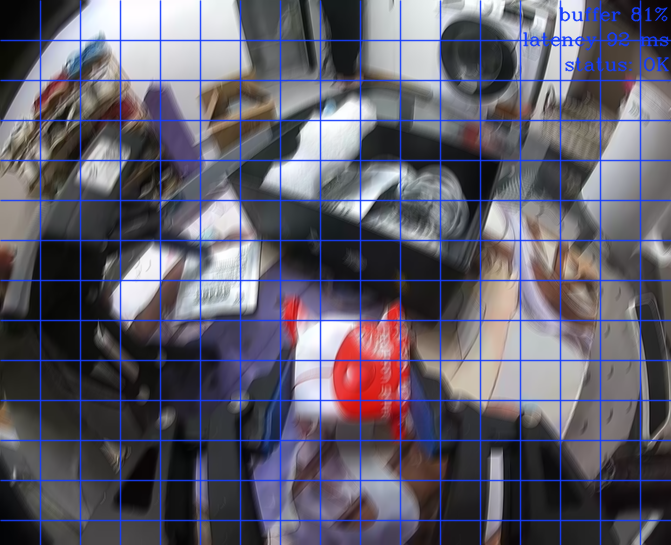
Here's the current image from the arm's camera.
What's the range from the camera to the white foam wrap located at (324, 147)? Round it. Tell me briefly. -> Maybe 15 centimetres.
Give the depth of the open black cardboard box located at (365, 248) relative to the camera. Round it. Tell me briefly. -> About 14 centimetres from the camera.
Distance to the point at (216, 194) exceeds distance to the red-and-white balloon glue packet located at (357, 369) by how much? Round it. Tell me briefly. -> It's 17 centimetres farther away.
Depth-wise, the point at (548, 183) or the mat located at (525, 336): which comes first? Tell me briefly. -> Going with the mat located at (525, 336).
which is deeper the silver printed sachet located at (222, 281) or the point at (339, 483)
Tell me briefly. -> The silver printed sachet located at (222, 281) sits farther back.
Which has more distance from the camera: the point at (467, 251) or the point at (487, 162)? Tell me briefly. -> The point at (487, 162) is further away.
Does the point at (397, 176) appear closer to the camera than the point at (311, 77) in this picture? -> yep
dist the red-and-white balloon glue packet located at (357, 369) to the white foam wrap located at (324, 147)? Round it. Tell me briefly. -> My estimate is 14 centimetres.
